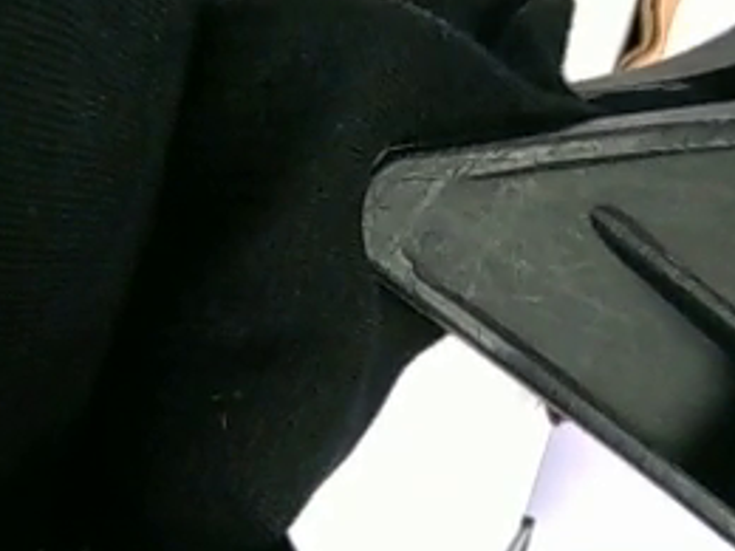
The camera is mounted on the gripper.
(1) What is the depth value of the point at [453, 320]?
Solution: 0.146 m
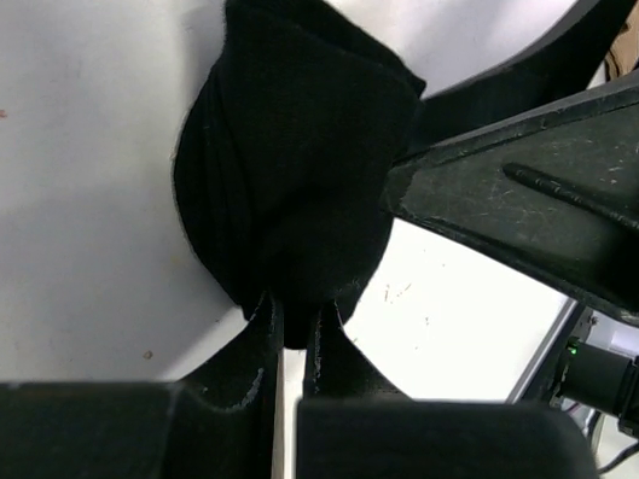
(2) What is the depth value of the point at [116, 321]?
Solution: 0.129 m
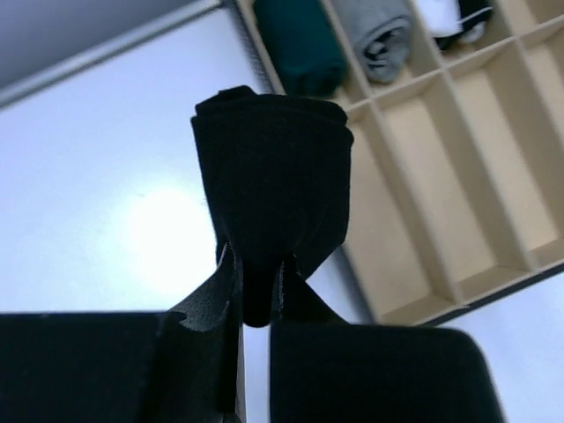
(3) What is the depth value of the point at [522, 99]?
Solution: 0.267 m
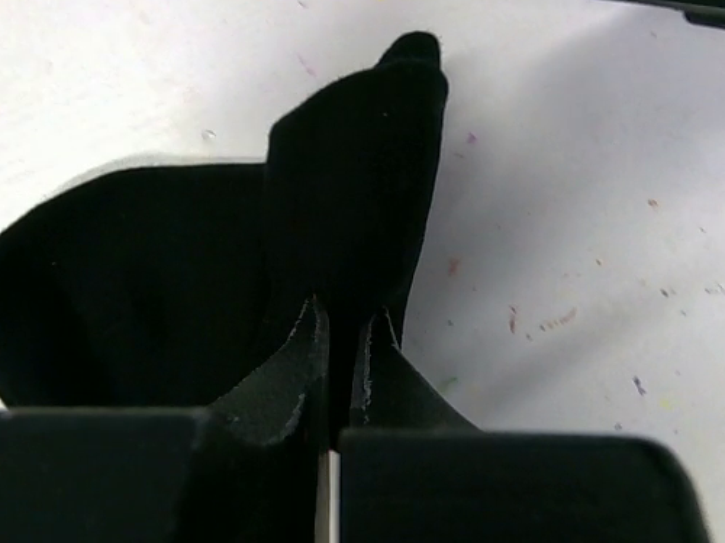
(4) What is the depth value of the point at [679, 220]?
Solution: 0.191 m
